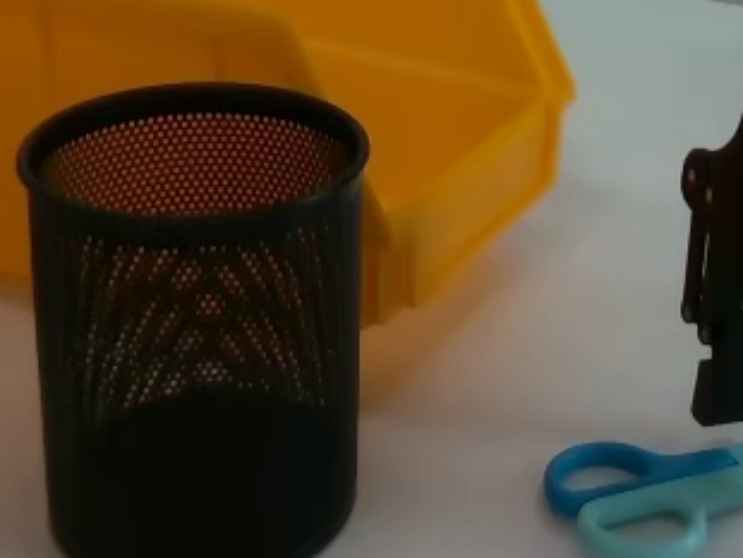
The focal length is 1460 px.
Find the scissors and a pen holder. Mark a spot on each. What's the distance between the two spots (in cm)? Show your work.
Scissors: at (689, 487), depth: about 39.8 cm
Pen holder: at (156, 235), depth: about 32.2 cm
Gap in the image plane: about 14.5 cm
Depth gap = 39.8 - 32.2 = 7.6 cm
Total distance = sqrt(gap in the image plane^2 + depth gap^2) = sqrt(14.5^2 + 7.6^2) = 16.4 cm
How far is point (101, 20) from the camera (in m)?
0.427
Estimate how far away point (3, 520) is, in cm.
37.9
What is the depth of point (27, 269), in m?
0.483
